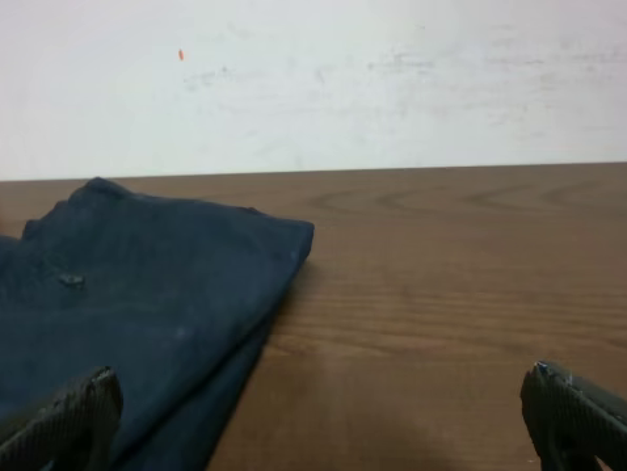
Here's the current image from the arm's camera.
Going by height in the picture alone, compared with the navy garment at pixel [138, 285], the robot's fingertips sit lower.
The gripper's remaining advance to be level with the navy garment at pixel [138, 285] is 193 mm.
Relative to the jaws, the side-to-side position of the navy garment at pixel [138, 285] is 135 mm left.
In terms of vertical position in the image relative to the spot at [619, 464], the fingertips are further up.
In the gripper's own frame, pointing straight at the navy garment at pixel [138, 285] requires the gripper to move down.
